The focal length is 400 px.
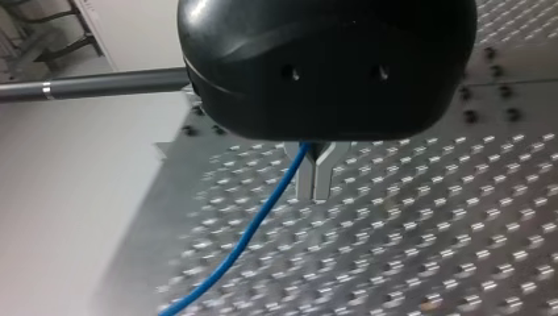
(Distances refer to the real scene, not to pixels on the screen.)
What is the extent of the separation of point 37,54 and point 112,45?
0.443 metres

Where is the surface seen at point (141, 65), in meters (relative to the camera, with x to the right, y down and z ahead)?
(-0.651, -0.483, 1.840)

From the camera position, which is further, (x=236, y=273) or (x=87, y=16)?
(x=87, y=16)

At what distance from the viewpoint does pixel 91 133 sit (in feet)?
5.527

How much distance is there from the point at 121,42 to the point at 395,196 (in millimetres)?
1784

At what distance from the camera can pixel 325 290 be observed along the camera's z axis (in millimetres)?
238

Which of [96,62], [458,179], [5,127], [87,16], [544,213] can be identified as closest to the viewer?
[544,213]

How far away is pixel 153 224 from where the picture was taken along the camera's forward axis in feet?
0.983

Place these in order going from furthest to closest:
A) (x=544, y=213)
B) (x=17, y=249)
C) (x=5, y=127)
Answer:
(x=5, y=127) → (x=17, y=249) → (x=544, y=213)

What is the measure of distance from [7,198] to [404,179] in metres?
1.637

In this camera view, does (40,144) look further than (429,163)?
Yes

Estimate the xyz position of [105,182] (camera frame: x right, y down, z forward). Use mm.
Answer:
(-641, 43, 1449)

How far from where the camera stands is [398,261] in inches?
9.55

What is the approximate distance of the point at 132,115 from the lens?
67.84 inches

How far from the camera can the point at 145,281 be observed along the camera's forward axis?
26.5cm

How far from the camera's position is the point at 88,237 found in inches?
50.09

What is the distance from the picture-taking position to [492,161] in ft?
0.935

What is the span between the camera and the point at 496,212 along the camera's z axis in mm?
255

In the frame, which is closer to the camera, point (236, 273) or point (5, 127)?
point (236, 273)

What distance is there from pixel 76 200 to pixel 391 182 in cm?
138.1

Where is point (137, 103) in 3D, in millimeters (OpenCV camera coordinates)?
(-649, -299, 1784)

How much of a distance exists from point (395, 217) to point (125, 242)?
0.630 feet

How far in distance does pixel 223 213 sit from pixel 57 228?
1259mm
